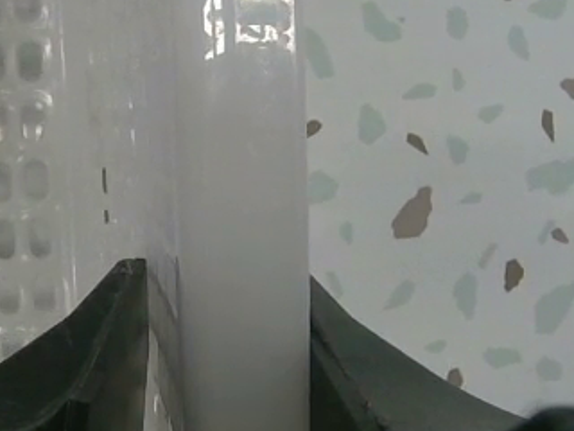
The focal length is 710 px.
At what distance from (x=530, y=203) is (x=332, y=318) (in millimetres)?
198

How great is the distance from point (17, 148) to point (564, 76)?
212 millimetres

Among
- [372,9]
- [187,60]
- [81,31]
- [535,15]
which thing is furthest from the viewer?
[535,15]

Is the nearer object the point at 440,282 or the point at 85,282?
the point at 85,282

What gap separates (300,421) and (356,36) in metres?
0.186

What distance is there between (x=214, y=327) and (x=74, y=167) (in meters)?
0.113

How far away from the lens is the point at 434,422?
7.0 centimetres

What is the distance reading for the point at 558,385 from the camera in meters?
0.295

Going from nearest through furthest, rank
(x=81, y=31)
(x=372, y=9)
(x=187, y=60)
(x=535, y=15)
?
(x=187, y=60) → (x=81, y=31) → (x=372, y=9) → (x=535, y=15)

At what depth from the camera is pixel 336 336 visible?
10.3 cm

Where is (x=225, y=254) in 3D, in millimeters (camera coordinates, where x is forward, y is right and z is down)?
(96, -9, 5)

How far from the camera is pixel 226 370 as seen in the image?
0.319 ft

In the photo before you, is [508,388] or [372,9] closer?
[372,9]

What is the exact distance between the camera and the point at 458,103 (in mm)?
274

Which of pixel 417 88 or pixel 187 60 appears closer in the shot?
pixel 187 60

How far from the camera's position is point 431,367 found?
276 mm

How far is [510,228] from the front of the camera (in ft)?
0.931

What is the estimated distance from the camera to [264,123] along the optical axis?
9.5 centimetres

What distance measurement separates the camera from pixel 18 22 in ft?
0.602

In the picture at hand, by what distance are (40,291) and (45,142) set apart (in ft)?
0.143

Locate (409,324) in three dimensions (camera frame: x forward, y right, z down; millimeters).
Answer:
(273, 46, 41)

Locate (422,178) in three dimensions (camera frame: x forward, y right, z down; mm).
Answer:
(271, 50, -14)

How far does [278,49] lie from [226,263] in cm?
3.0
